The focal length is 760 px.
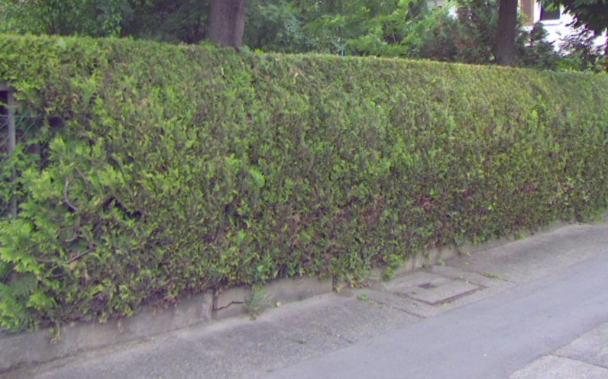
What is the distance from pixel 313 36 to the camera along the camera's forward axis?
39.9 ft

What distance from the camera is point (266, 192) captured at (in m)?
4.61

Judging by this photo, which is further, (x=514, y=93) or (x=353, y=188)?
(x=514, y=93)

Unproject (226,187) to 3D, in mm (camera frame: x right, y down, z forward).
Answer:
(-446, -10, 4346)

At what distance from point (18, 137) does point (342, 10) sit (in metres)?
10.3

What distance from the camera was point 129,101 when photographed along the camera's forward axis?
3.78 meters

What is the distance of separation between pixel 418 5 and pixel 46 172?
1256 centimetres

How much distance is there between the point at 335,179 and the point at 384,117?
0.70 m

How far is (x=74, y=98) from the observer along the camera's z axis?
3542 millimetres

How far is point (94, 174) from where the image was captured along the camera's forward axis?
366cm

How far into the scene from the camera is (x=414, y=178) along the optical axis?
236 inches

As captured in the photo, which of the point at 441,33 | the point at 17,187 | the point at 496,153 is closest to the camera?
the point at 17,187

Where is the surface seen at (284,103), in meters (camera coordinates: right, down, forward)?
(-0.13, -0.51, 4.73)

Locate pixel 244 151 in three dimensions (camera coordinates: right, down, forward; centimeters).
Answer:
(-35, -21, 445)

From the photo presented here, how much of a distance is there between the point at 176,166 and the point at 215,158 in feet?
1.03

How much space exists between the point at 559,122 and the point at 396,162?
9.33 feet

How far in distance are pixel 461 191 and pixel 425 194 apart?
20.7 inches

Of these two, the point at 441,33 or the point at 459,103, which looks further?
the point at 441,33

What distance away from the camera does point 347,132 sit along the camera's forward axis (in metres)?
5.21

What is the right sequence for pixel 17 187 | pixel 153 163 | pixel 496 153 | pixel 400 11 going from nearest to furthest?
pixel 17 187 → pixel 153 163 → pixel 496 153 → pixel 400 11

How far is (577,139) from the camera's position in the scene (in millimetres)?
8262

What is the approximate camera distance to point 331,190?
516 cm

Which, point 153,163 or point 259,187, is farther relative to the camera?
point 259,187
